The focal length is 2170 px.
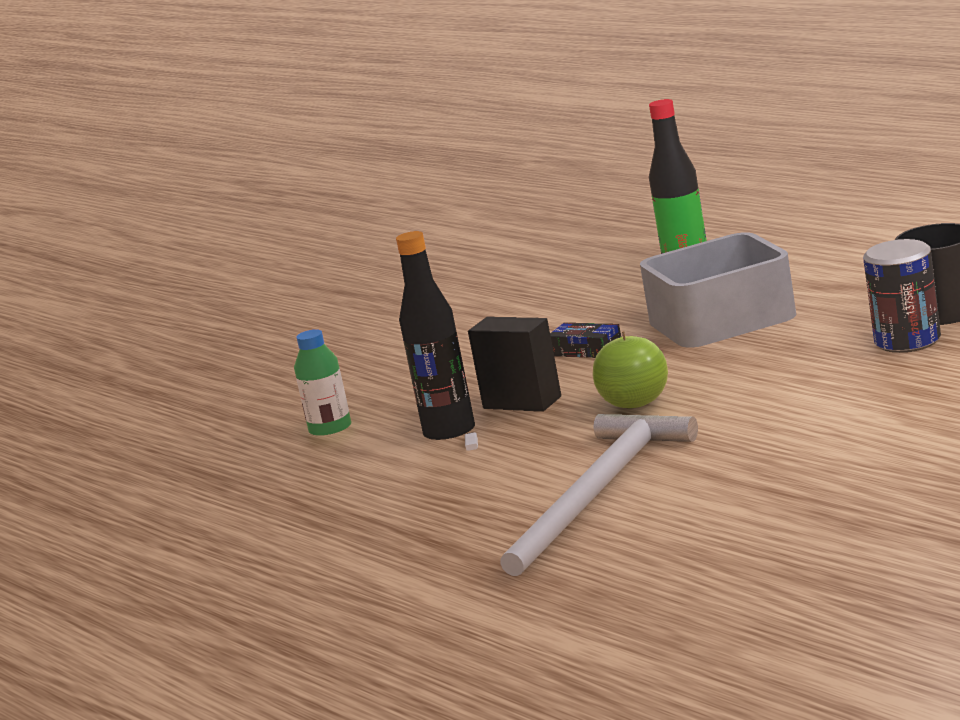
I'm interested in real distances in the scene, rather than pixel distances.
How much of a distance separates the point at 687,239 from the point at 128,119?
6.094ft

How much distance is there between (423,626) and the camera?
200.4 centimetres

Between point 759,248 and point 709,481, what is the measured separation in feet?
1.710

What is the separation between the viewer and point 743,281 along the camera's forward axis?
2538 mm

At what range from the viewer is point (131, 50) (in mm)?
4993

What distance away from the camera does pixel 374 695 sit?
189.8 centimetres

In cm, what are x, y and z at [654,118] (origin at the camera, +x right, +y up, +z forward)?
(21.7, 30.1, 270.8)

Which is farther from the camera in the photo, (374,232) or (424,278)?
(374,232)

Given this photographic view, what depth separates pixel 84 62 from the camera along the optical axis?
496.1 centimetres

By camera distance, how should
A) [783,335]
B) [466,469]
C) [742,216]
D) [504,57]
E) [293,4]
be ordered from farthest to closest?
[293,4]
[504,57]
[742,216]
[783,335]
[466,469]

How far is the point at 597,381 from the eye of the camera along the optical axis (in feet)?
7.833

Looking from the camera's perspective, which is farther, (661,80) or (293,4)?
(293,4)

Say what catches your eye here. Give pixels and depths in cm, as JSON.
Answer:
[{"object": "can", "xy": [902, 295], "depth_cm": 238.3}]

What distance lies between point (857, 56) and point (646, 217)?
0.817 meters

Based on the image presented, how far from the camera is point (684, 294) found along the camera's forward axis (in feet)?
8.283

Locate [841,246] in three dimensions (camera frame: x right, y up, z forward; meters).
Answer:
(0.463, 0.146, 2.787)

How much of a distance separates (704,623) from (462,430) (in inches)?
22.79

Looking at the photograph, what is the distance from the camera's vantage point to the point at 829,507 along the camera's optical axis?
2.080m
